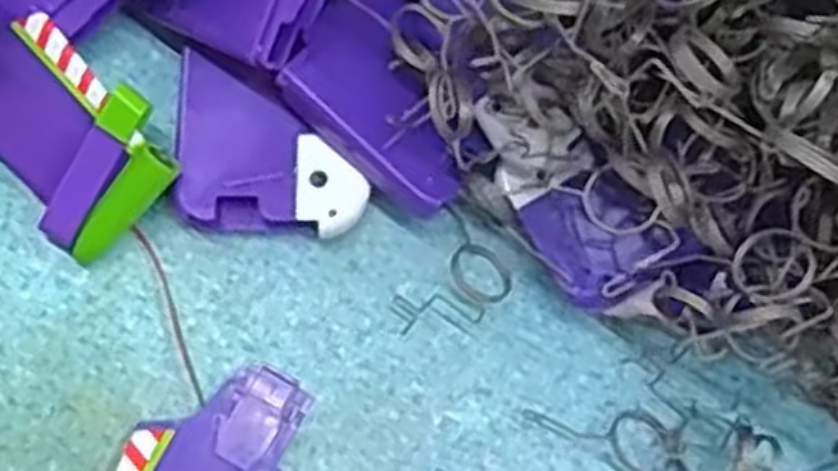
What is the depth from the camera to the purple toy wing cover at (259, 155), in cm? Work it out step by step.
Edge pixels: (178, 101), (363, 215)
Real size across the line of sight ≈ 6.0 cm
Size in the image = sqrt((363 - 178)^2 + (215 - 101)^2) = 217 px
Focal length ≈ 1070 px
Depth = focal length * real size / size in the image = 1070 * 6.0 / 217 = 29.6 cm
